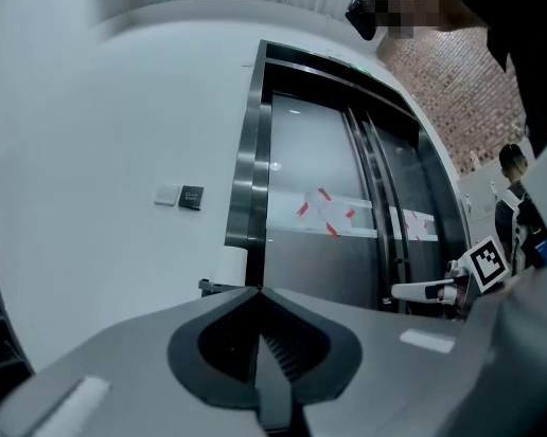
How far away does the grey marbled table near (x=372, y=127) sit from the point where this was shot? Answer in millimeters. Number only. not in frame
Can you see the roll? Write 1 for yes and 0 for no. 1
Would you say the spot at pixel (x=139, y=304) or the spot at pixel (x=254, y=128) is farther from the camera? spot at pixel (x=254, y=128)
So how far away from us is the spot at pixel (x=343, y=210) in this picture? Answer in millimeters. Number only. 933
